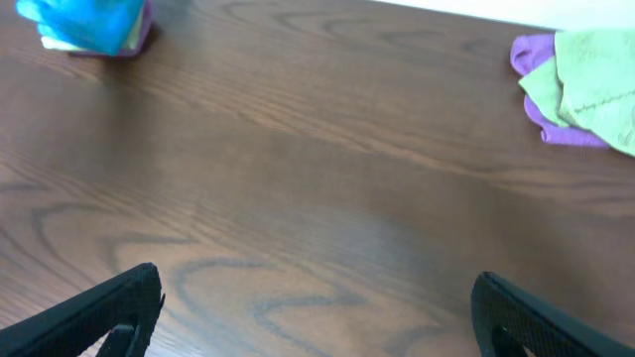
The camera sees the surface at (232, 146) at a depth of 0.434 meters.
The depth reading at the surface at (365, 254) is 0.350 meters.
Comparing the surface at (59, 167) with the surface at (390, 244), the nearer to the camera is the surface at (390, 244).
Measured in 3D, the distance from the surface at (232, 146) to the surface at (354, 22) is 0.324 meters.
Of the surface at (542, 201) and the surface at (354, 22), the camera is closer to the surface at (542, 201).
